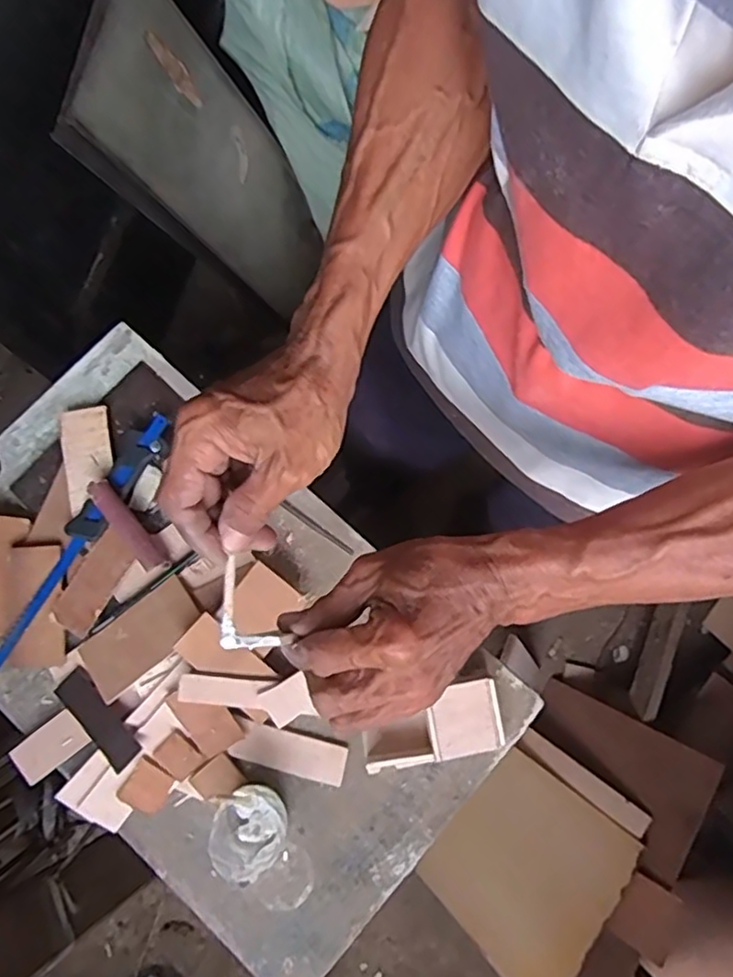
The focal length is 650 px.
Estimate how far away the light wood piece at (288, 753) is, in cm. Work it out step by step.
Edge pixels: (228, 748), (343, 779)
Actual size ≈ 11.0 cm
Size in pixels = √((343 - 228)² + (779 - 748)²) = 119 px
Distance = focal length · actual size / size in pixels = 650 · 11.0 / 119 = 60.1 cm
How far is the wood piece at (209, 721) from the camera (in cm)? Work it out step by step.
Edge pixels: (174, 691), (220, 753)
Actual size ≈ 7.0 cm
Size in pixels = √((220 - 174)² + (753 - 691)²) = 77 px
Distance = focal length · actual size / size in pixels = 650 · 7.0 / 77 = 59.1 cm
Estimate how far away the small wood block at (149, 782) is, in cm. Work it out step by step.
Edge pixels: (160, 768), (132, 809)
Actual size ≈ 4.5 cm
Size in pixels = √((160 - 132)² + (809 - 768)²) = 50 px
Distance = focal length · actual size / size in pixels = 650 · 4.5 / 50 = 58.5 cm
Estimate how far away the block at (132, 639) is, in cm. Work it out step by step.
Edge pixels: (90, 677), (194, 600)
Actual size ≈ 12.0 cm
Size in pixels = √((194 - 90)² + (677 - 600)²) = 129 px
Distance = focal length · actual size / size in pixels = 650 · 12.0 / 129 = 60.5 cm
